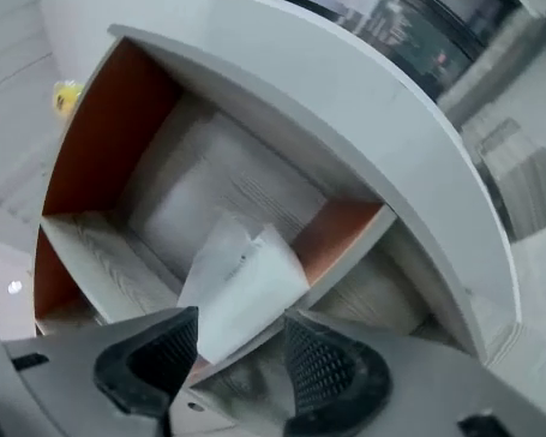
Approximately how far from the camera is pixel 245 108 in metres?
0.14

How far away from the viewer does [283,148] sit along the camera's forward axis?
18.5 centimetres

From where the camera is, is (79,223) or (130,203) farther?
(130,203)

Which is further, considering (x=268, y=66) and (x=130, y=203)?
(x=130, y=203)

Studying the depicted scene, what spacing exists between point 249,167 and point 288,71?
0.15 metres

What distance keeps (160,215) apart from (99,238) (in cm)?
9.7

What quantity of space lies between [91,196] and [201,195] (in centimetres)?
16.9

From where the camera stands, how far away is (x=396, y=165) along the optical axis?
0.23 m

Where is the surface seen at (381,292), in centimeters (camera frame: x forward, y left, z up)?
(25.0, -16.6, -10.9)

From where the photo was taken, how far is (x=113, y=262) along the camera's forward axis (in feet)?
0.58

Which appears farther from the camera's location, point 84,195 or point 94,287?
point 84,195

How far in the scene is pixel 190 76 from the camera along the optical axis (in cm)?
14.0

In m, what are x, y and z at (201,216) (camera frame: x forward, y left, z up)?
(0.245, 0.103, 0.003)

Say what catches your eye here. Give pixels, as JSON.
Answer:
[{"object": "pack", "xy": [244, 281]}]

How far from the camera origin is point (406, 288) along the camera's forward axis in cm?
24.8

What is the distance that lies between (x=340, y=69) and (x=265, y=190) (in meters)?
0.21

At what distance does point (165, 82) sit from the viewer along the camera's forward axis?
17.7cm

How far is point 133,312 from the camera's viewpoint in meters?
0.15
